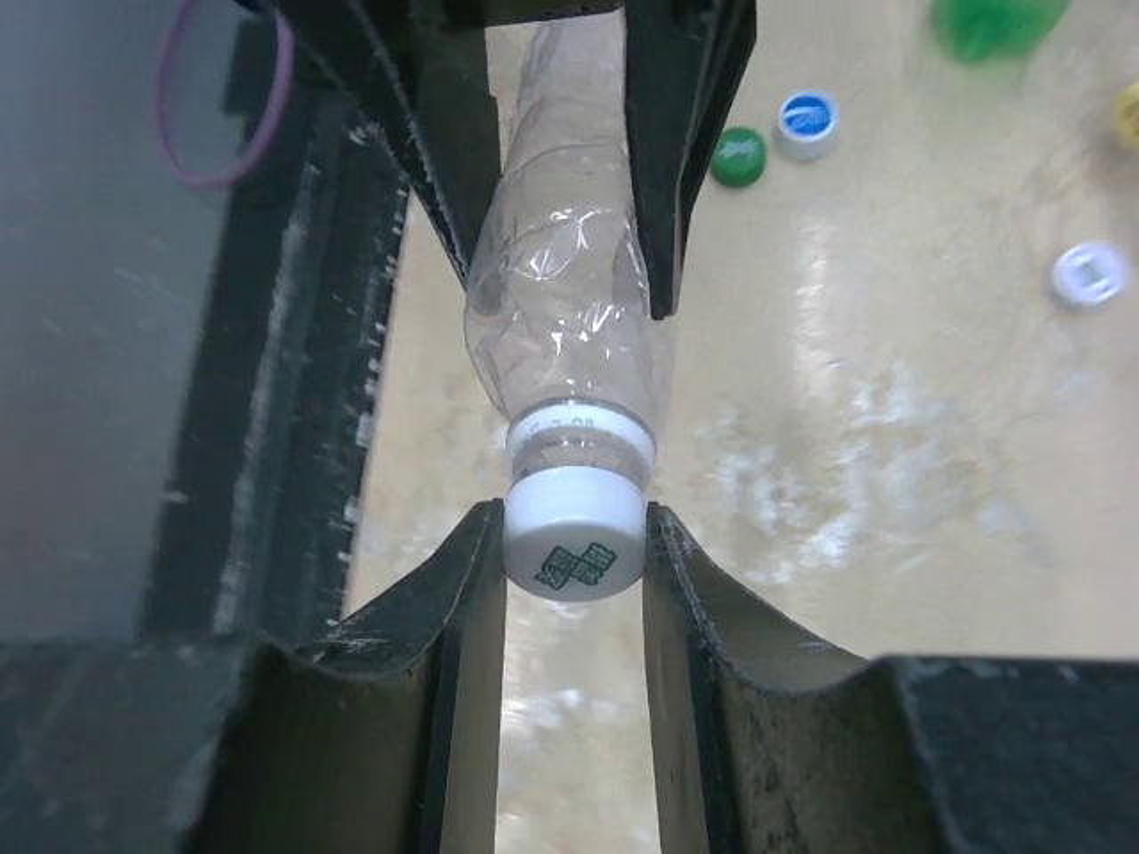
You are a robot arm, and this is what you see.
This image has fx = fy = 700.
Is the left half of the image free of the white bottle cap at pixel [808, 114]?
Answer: yes
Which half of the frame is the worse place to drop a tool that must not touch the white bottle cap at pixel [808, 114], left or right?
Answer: right
